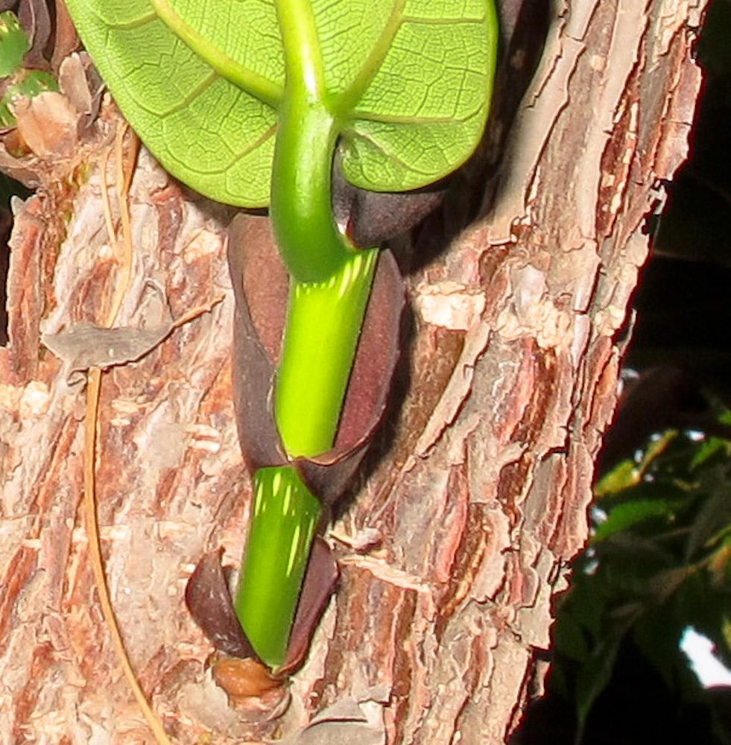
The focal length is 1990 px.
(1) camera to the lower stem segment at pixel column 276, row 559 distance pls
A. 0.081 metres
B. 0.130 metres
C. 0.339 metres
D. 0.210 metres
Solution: C. 0.339 metres
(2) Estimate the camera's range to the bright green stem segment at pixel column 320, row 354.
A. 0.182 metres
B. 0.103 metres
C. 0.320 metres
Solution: C. 0.320 metres
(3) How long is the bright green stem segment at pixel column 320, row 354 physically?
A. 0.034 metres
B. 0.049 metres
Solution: A. 0.034 metres
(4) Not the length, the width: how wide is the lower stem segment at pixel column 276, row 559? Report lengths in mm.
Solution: 11 millimetres
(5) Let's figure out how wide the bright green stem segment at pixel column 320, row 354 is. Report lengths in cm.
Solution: 1.1 centimetres
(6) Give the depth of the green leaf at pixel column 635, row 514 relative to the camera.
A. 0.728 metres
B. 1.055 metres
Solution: A. 0.728 metres
